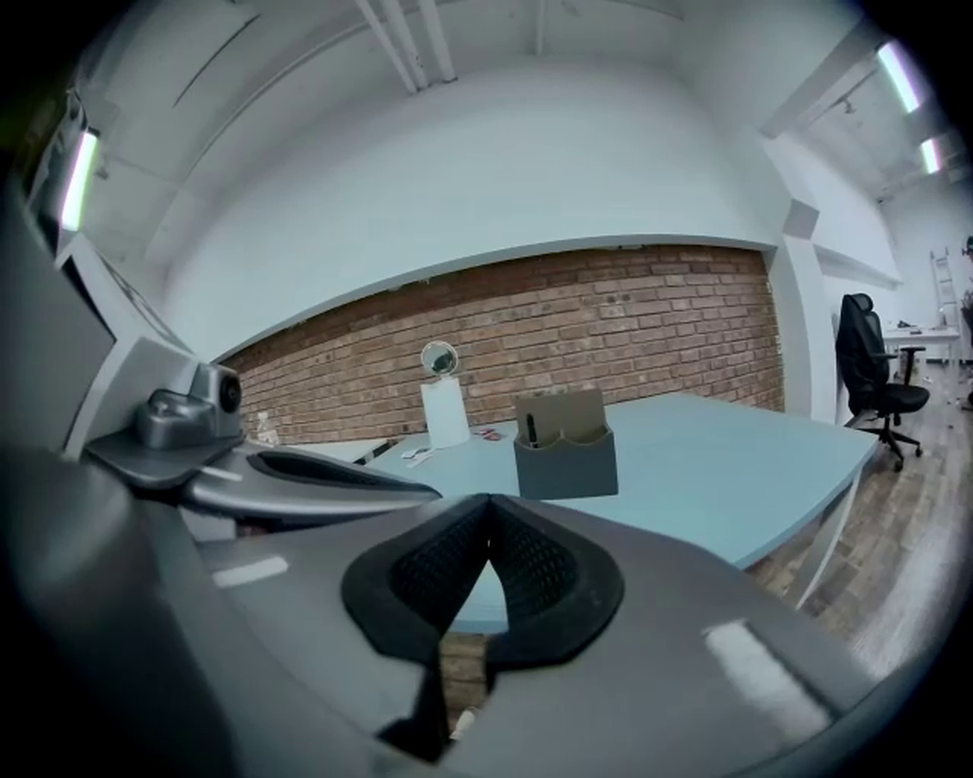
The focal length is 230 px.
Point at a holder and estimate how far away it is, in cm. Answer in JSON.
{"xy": [566, 447], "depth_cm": 33.6}
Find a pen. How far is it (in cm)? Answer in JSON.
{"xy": [531, 429], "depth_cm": 35.1}
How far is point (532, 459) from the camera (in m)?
0.350
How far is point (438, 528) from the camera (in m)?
0.071
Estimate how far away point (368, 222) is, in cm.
80.7
